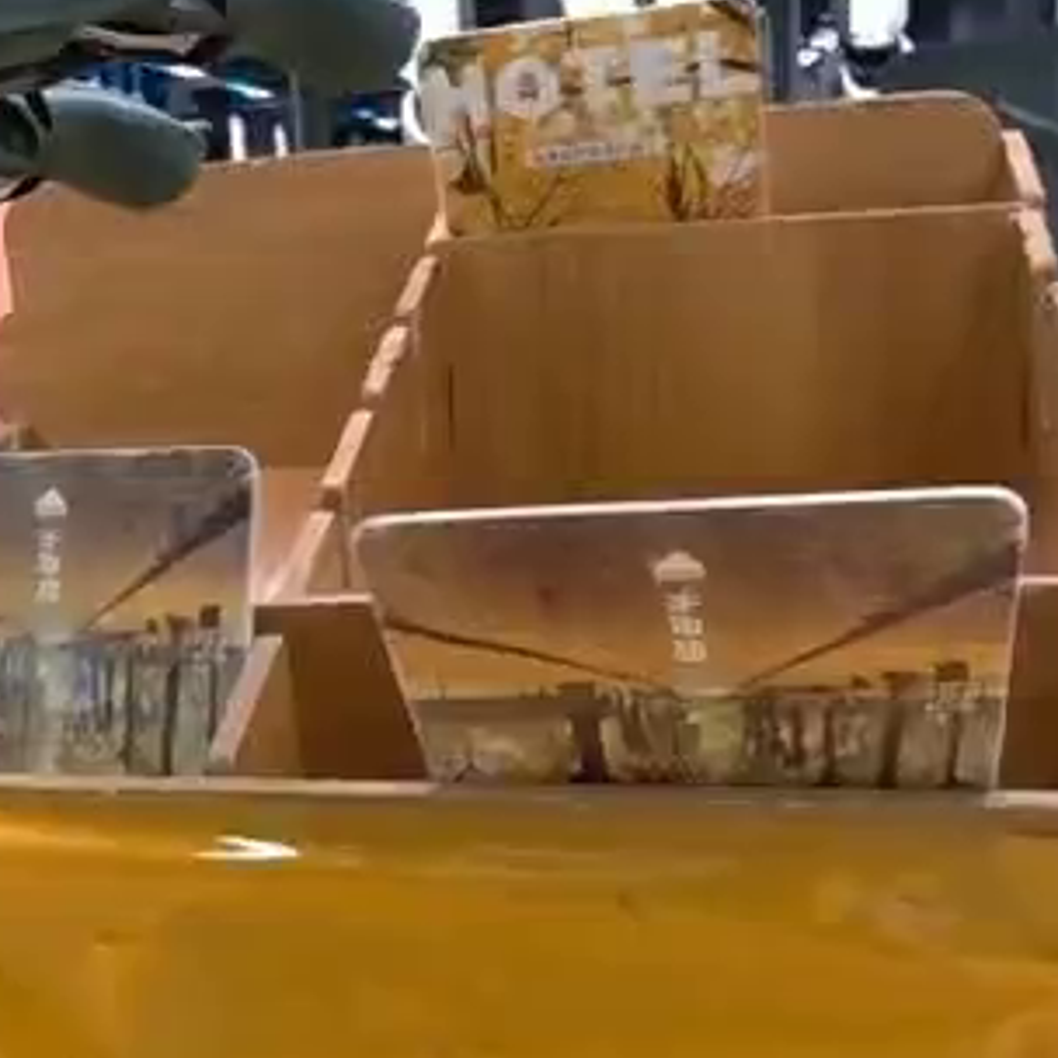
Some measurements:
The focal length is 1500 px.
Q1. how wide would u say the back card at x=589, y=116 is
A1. roughly 3.5 cm

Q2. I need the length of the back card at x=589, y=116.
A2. roughly 5.7 cm

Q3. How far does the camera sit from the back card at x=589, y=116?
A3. roughly 25.4 cm

